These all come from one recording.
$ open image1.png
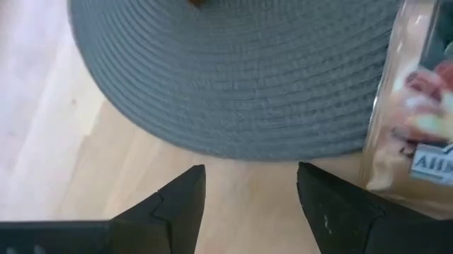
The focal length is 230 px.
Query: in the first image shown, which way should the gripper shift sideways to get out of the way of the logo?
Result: Left
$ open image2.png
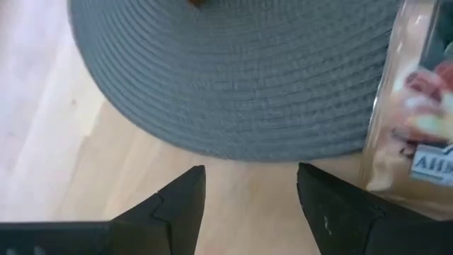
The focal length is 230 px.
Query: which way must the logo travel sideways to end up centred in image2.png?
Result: Left
